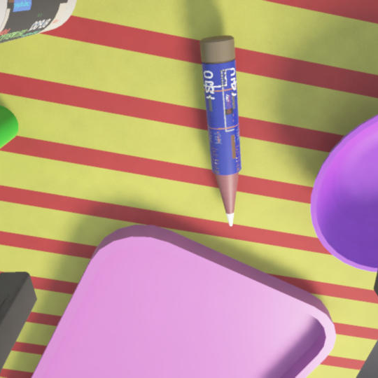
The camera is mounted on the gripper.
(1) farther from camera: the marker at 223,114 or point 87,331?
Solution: point 87,331
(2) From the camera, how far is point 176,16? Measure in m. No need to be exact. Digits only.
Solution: 0.20
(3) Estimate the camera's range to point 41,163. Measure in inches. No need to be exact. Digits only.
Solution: 10
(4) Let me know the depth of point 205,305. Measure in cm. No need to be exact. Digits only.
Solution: 29
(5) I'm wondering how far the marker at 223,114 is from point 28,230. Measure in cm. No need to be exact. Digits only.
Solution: 16
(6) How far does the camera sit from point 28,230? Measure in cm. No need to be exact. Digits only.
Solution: 27
